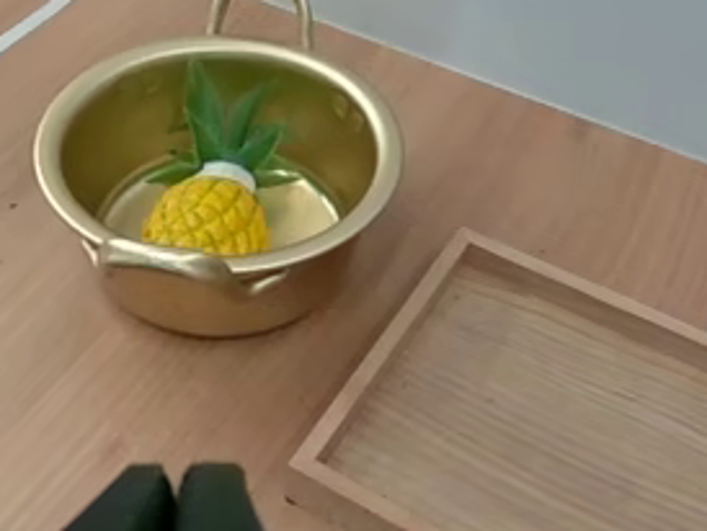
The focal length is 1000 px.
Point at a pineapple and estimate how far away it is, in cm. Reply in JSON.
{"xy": [210, 212], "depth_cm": 44.5}
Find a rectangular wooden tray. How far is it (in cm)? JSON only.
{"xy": [548, 444], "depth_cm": 42.1}
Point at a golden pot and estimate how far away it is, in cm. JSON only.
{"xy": [107, 130], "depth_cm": 50.2}
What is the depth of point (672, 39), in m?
0.53
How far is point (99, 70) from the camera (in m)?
0.49
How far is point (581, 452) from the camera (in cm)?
41.8
